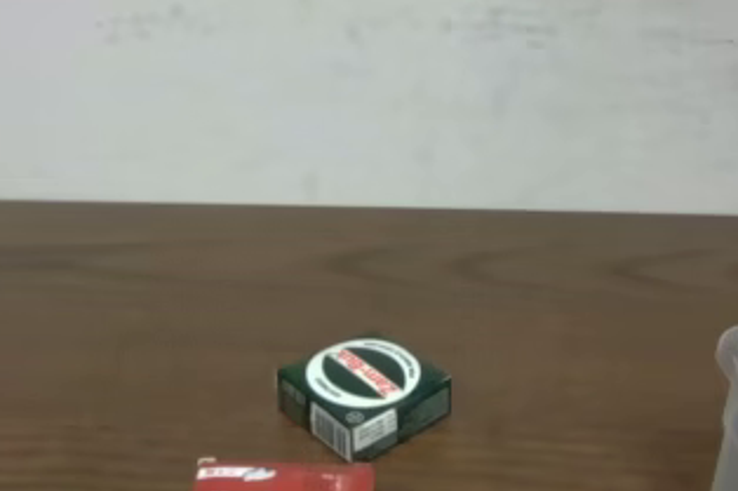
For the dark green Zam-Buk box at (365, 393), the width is 71 millimetres.
